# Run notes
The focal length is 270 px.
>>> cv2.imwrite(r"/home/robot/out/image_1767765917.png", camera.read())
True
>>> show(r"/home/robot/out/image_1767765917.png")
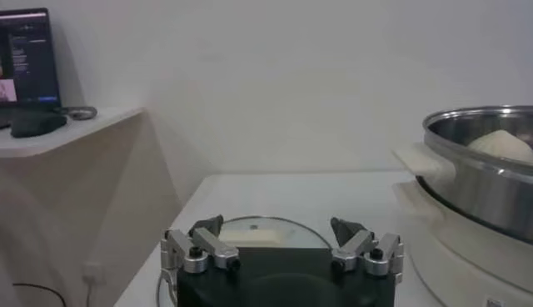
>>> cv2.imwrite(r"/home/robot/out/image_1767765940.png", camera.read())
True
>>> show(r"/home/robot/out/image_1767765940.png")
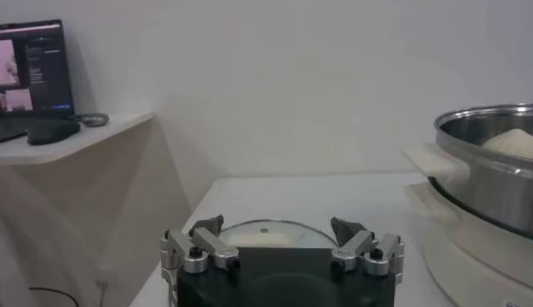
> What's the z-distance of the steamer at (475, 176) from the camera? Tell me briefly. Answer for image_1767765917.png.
Around 0.27 m.
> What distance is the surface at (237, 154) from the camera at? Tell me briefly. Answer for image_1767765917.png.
Maybe 0.78 m.
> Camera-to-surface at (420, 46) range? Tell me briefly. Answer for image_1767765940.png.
Maybe 0.64 m.
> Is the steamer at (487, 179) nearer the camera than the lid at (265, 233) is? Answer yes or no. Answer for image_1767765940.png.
yes
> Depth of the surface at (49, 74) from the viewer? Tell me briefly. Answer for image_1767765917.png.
Depth: 0.73 m.
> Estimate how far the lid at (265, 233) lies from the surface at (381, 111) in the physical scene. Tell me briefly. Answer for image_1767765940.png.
That's roughly 0.43 m.
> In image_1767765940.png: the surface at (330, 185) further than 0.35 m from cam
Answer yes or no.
yes
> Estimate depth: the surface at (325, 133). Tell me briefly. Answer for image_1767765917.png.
Roughly 0.73 m from the viewpoint.
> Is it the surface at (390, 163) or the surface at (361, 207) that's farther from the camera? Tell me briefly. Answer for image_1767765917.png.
My answer is the surface at (390, 163).
